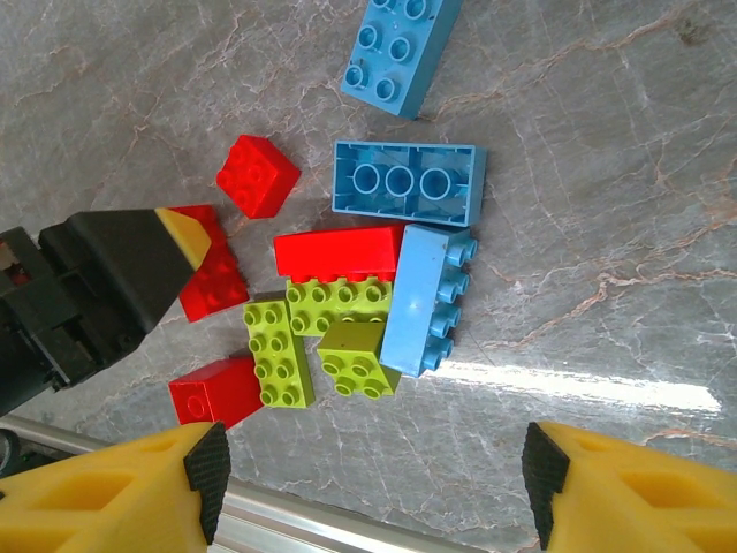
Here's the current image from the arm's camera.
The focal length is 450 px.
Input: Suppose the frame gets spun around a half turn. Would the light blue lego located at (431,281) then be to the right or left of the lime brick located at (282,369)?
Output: Left.
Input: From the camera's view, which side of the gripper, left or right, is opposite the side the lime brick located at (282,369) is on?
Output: Right.
